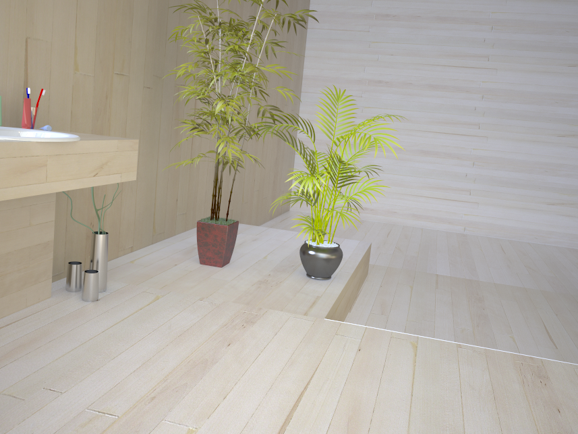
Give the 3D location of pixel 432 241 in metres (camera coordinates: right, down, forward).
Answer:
(1.59, 0.27, 6.66)

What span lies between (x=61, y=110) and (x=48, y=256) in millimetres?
711

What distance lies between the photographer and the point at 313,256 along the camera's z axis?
347 cm

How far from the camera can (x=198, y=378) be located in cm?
210

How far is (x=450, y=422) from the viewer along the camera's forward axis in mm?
1975

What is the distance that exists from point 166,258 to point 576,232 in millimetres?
5336

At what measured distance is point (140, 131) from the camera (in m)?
3.65

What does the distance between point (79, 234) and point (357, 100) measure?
500cm

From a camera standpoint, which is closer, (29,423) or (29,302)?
(29,423)

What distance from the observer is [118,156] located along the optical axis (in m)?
2.40

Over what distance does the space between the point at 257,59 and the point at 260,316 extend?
3.52 m

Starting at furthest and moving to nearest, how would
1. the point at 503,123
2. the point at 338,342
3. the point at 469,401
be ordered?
the point at 503,123
the point at 338,342
the point at 469,401

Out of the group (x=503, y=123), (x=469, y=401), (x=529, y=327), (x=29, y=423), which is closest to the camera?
(x=29, y=423)

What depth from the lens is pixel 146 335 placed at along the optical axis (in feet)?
7.96

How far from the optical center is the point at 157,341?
238cm

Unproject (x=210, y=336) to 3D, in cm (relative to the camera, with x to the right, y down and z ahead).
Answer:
(-33, 50, 249)

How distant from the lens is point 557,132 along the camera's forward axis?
22.9ft

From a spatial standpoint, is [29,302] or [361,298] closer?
[29,302]

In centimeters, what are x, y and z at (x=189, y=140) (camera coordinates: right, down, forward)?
(-74, -57, 439)

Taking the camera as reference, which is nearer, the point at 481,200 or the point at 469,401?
the point at 469,401

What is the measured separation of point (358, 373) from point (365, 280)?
2.44 metres

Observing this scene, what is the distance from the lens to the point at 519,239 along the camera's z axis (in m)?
7.25

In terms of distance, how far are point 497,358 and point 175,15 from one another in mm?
2844
